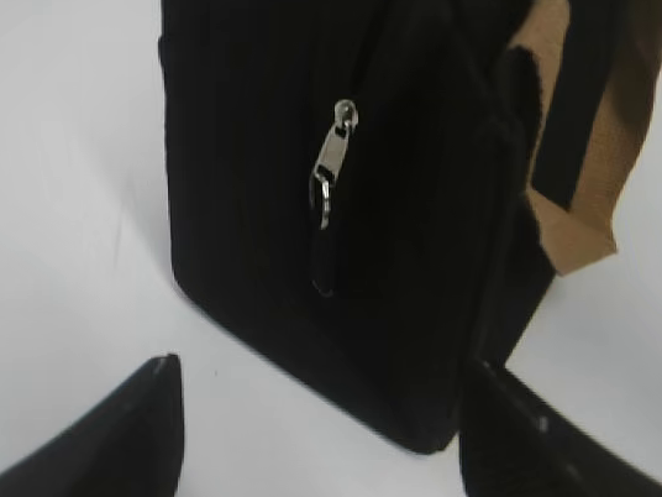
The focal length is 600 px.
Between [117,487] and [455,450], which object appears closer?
[117,487]

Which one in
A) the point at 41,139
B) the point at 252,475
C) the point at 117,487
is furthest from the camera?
the point at 41,139

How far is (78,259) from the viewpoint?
0.960ft

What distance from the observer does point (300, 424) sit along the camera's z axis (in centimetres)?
26.0

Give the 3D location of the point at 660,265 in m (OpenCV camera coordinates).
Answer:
(0.162, 0.008, 0.307)

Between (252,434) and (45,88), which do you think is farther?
(45,88)

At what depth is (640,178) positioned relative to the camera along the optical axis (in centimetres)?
33.2

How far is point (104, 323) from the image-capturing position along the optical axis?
0.277 m

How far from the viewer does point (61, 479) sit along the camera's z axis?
0.249 ft

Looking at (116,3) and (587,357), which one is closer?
(587,357)

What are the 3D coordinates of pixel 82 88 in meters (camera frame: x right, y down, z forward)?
(-0.143, -0.092, 0.344)

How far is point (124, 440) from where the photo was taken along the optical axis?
0.288 ft

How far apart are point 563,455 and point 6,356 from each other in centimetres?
25.5

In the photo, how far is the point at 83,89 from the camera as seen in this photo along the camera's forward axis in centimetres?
34.4

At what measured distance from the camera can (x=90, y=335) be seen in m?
0.274

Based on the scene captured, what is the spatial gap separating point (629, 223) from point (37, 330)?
0.294 metres

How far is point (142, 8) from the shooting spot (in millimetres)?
380

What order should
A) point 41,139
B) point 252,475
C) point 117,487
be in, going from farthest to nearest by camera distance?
point 41,139 → point 252,475 → point 117,487

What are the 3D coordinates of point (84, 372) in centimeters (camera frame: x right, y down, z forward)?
(-10.9, 5.5, 26.6)

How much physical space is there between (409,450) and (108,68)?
0.269 m

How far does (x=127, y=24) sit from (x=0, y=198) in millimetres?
137

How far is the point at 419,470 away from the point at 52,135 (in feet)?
0.831

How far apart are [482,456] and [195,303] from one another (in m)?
0.196
